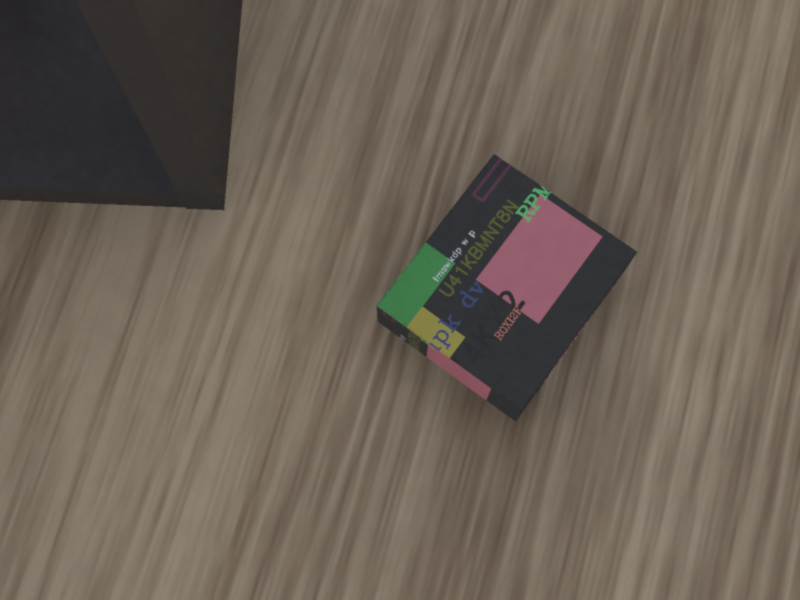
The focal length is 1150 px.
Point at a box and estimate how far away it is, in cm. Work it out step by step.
Position in the image: (504, 286)
Endpoints: (442, 368), (563, 201)
Span in the image = √((563 - 442)² + (368 - 201)²) = 206 px
True span ≈ 8.4 cm
Distance = focal length · true span / span in the image = 1150 · 8.4 / 206 = 46.9 cm
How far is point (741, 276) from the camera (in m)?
0.491
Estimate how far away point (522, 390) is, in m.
0.450
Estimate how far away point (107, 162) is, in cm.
48.6
